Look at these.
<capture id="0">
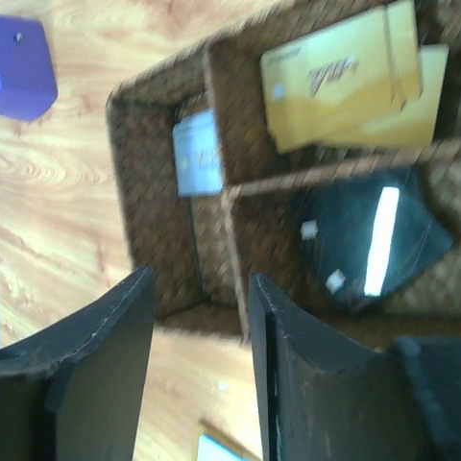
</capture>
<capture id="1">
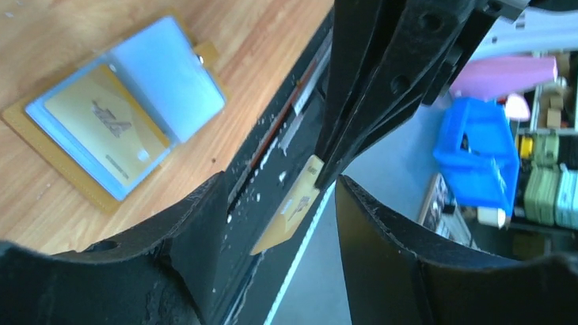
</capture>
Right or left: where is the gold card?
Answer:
Left.
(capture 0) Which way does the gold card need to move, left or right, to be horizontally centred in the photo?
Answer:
Left.
